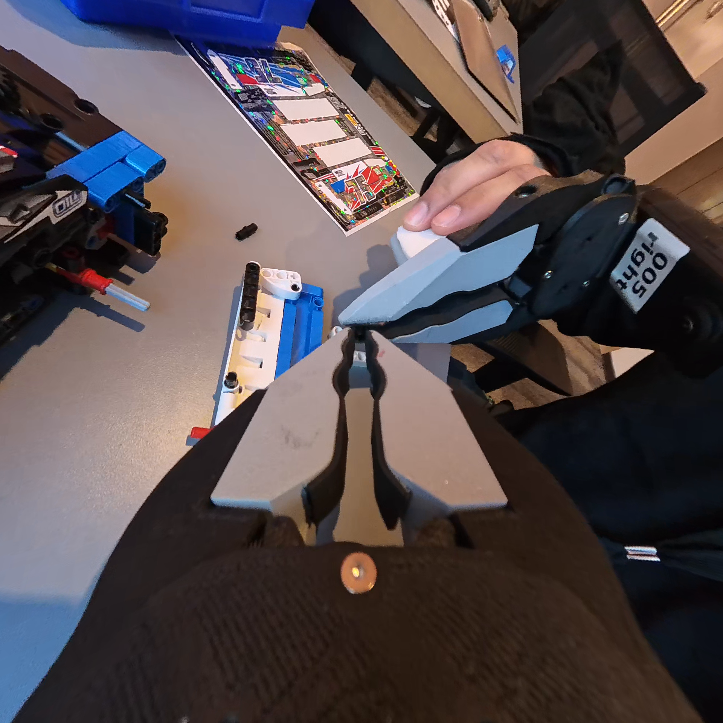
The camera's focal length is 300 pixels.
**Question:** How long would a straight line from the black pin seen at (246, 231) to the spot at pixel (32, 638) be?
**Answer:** roughly 196 millimeters

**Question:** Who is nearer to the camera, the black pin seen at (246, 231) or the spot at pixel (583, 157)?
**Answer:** Pretty sure it's the black pin seen at (246, 231).

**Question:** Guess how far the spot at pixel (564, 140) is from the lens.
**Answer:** 784 millimeters or so.

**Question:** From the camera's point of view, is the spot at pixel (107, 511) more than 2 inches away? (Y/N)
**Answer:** Y

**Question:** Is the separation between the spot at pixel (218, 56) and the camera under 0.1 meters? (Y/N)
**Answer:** N

